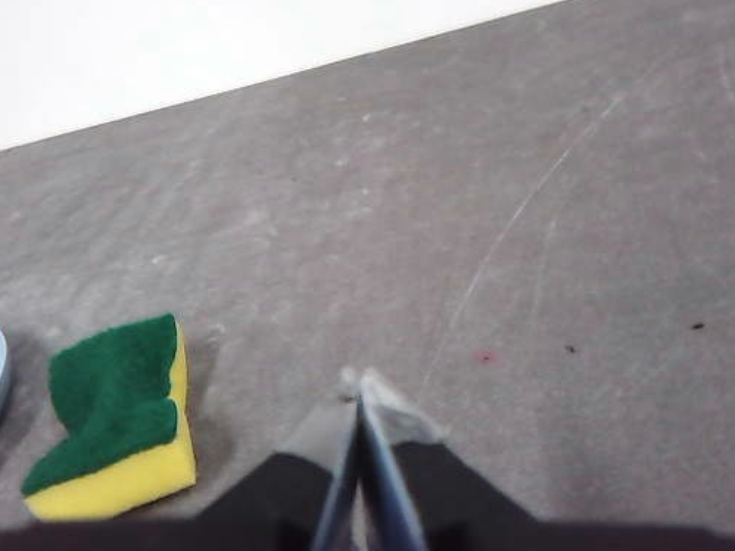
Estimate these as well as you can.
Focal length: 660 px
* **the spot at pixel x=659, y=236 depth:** 346 mm.
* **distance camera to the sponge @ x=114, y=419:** 290 mm.
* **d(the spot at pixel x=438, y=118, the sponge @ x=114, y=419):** 365 mm.
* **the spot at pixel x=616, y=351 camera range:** 291 mm.
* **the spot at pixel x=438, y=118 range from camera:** 550 mm.
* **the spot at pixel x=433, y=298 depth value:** 357 mm.
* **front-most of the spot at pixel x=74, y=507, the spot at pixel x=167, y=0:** The spot at pixel x=74, y=507.
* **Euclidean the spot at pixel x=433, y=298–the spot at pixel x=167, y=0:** 562 mm.
